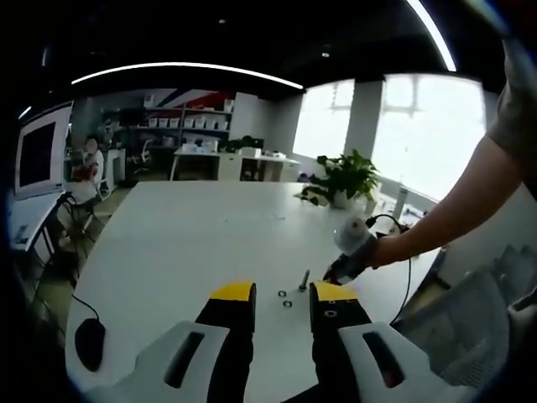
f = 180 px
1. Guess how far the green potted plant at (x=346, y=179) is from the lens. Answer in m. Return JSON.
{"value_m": 0.955}
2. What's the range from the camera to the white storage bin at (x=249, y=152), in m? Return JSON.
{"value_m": 3.081}
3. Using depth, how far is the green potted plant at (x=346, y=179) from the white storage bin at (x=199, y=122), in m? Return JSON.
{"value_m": 4.917}
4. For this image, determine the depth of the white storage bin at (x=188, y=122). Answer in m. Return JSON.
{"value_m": 4.235}
